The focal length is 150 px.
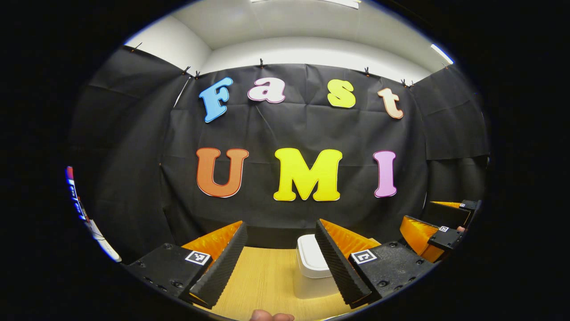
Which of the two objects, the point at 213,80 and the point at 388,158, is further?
the point at 213,80

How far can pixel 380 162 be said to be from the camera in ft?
2.129

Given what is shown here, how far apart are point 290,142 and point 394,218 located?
0.793 meters

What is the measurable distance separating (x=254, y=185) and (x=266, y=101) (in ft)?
1.727

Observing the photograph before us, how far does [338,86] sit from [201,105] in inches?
36.01

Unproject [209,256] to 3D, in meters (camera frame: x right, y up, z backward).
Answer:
(-0.047, -0.068, -0.063)

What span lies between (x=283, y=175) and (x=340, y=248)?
1.952 ft

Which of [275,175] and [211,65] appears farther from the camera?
[211,65]

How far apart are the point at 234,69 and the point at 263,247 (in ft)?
4.429

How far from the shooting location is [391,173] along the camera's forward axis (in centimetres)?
61.7

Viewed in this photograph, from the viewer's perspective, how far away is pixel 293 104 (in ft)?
2.415

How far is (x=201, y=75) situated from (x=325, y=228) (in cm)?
131.1

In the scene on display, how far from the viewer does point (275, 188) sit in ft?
2.184

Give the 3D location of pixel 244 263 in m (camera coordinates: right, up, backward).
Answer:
(-0.169, -0.496, -0.452)

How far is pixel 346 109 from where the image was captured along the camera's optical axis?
28.93 inches

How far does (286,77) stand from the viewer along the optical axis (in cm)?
79.0

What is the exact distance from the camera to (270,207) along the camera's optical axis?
648 millimetres

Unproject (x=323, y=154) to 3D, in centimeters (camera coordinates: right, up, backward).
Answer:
(19.9, 5.0, -69.9)

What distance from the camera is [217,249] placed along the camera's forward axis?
7.9 centimetres

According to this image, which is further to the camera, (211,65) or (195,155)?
(211,65)

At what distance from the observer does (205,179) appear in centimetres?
64.7
